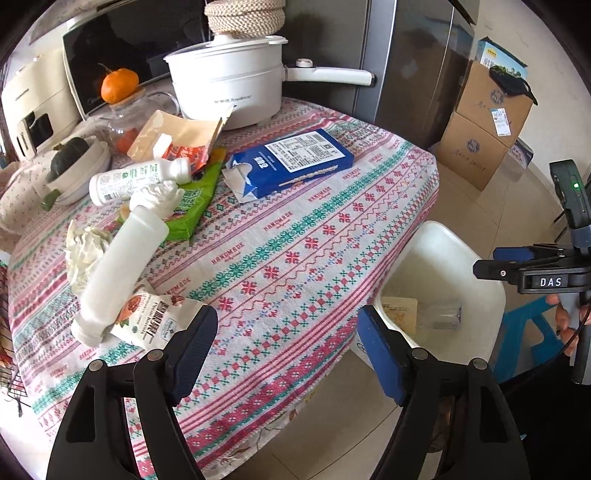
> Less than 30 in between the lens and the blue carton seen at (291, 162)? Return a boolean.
True
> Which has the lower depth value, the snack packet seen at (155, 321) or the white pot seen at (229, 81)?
The snack packet.
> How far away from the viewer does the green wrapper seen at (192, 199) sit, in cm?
28.1 cm.
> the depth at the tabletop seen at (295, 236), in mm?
257 mm.
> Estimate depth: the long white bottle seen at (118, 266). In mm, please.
178 mm.
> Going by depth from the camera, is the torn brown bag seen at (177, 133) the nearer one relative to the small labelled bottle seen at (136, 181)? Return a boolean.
False
